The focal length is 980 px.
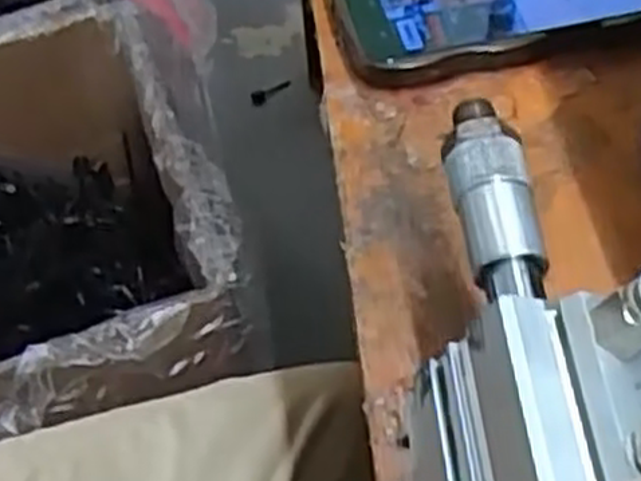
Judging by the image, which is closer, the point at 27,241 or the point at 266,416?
the point at 266,416

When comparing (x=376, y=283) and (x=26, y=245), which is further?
(x=26, y=245)

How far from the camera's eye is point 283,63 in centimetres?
138.4

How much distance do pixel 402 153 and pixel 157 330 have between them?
1.016 feet

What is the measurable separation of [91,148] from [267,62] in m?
0.511

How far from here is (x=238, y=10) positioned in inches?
53.78

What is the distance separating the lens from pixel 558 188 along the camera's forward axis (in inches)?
14.48

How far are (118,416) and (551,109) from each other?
11.06 inches

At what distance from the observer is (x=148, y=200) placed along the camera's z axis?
3.127 feet

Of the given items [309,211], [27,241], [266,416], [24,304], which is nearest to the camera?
[266,416]

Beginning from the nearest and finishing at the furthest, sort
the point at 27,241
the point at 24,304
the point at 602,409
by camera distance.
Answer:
1. the point at 602,409
2. the point at 24,304
3. the point at 27,241

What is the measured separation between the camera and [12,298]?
2.599 feet

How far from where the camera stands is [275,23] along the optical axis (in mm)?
1381

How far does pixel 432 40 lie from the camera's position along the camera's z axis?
0.399 m

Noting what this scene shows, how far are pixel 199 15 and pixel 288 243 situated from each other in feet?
1.306

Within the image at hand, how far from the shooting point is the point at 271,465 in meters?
0.503

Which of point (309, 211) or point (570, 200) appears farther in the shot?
point (309, 211)

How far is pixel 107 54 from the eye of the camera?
0.814m

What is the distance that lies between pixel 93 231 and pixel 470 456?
27.75 inches

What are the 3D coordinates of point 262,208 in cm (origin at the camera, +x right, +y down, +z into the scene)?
(-7.9, -4.4, 132.7)

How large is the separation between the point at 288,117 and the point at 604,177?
40.40 inches

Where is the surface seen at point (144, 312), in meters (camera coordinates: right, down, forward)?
(-0.115, 0.047, 0.644)

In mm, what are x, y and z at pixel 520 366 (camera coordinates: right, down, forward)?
(45, 28, 224)
